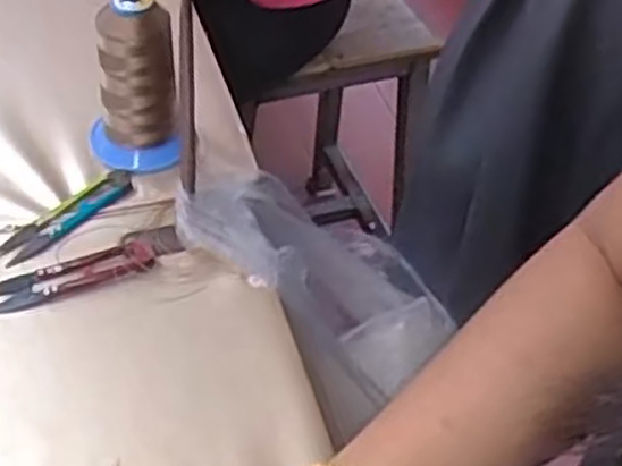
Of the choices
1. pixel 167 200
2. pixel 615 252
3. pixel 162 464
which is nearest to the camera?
pixel 615 252

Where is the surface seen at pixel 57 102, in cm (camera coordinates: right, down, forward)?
(-18.6, -9.6, 64.2)

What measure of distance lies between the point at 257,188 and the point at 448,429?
9.03 inches

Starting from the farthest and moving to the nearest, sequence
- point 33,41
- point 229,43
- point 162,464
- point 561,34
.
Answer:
point 229,43
point 33,41
point 561,34
point 162,464

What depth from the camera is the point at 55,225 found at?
536 mm

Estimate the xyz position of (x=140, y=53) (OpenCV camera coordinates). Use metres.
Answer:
(-0.102, -0.107, 0.526)

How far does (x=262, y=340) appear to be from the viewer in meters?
0.504

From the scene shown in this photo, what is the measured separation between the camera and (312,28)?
3.359ft

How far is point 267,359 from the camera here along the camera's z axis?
495mm

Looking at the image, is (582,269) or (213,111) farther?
(213,111)

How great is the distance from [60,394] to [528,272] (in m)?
0.240

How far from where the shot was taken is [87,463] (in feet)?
1.440

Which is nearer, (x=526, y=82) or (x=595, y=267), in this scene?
(x=595, y=267)

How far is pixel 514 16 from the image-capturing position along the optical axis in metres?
0.540

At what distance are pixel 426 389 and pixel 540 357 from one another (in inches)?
1.93

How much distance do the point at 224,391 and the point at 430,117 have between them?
258mm

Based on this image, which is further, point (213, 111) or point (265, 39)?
point (265, 39)

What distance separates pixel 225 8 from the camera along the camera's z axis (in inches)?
37.25

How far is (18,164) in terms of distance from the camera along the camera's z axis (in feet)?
1.912

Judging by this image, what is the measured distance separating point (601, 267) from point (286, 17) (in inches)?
25.40

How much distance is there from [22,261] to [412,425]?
0.254 m

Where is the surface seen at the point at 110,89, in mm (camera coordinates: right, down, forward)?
(-125, -90, 549)

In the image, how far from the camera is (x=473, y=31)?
0.574m
